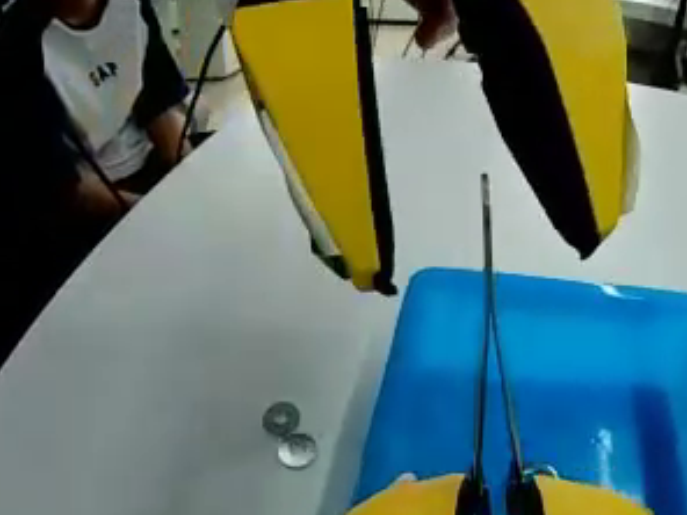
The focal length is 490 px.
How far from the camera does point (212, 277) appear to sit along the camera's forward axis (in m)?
0.278

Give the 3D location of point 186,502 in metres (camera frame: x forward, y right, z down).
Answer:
(0.171, -0.068, 0.092)

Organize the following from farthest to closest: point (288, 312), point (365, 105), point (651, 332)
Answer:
point (288, 312) → point (651, 332) → point (365, 105)

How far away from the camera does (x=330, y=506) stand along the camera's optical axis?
165 mm

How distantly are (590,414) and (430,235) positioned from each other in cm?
14.8

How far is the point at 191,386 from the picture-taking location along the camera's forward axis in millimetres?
217

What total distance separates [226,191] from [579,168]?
314mm

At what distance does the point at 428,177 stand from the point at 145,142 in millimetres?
724

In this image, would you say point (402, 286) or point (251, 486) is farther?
point (402, 286)

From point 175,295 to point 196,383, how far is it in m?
0.067

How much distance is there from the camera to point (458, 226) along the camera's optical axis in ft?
0.973

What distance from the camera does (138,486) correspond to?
17.7 cm

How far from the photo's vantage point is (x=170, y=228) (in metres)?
0.325

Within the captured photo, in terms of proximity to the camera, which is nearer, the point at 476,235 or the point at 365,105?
the point at 365,105

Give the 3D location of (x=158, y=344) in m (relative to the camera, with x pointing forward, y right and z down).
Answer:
(0.240, -0.098, 0.043)

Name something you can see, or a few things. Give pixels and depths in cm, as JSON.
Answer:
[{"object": "container", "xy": [653, 365], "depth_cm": 17.0}]

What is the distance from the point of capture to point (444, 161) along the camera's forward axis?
368 millimetres

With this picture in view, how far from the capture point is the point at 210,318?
25.1cm
